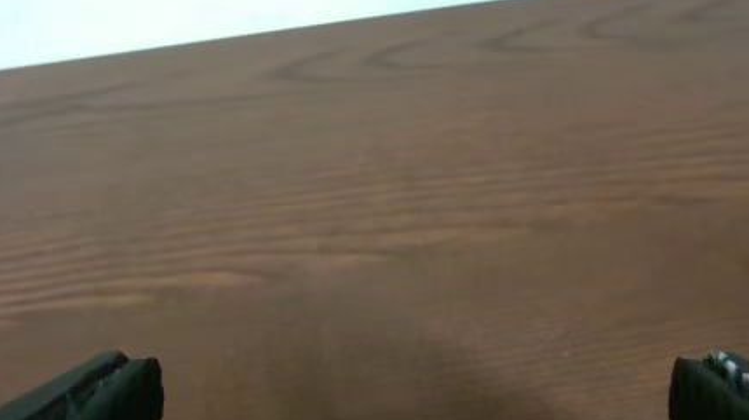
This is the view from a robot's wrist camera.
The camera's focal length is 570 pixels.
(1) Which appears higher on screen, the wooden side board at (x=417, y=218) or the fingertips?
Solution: the wooden side board at (x=417, y=218)
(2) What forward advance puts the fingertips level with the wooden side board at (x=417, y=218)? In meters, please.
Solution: 0.241
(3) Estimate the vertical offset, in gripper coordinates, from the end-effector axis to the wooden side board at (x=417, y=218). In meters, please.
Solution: down by 0.103
